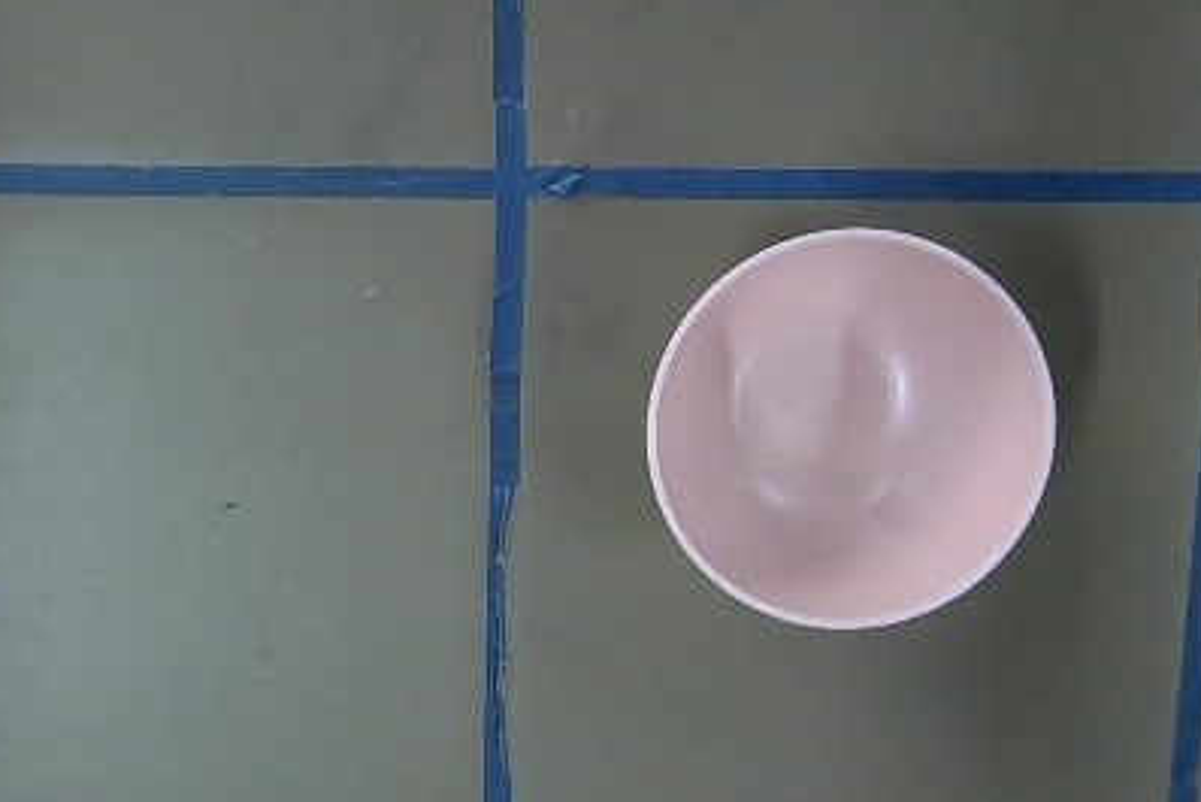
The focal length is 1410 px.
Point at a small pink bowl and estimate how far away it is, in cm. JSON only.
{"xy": [851, 410], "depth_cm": 45.8}
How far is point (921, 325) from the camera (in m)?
0.440
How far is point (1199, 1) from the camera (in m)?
0.440
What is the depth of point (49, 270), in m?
0.457
